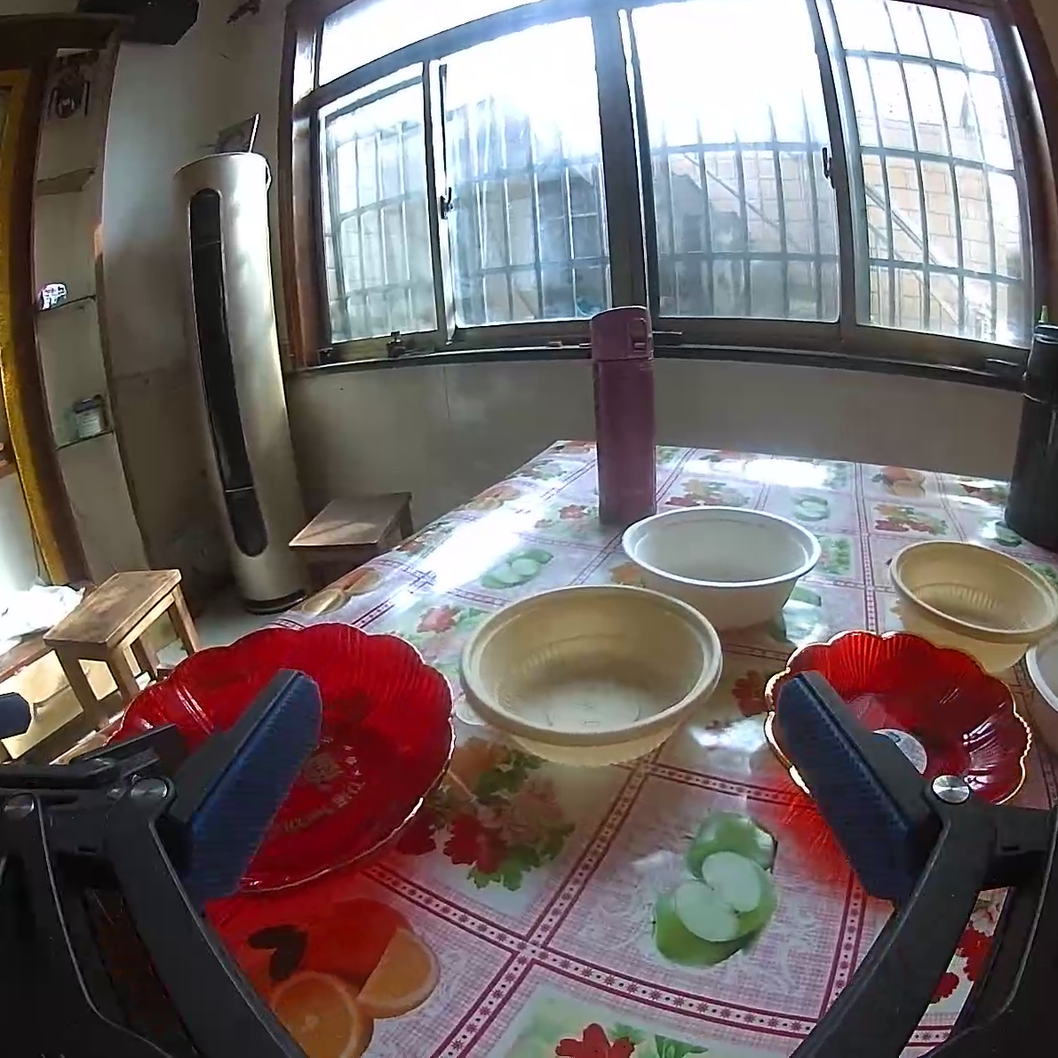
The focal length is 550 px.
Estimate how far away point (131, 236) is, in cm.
137.6
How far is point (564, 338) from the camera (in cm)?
160.3
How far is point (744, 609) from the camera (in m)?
0.34
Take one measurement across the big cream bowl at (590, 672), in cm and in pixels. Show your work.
Actual span ≈ 13.4 cm
Opposite edges: (461, 676), (719, 676)
Span in pixels = 719 - 461 = 258 px
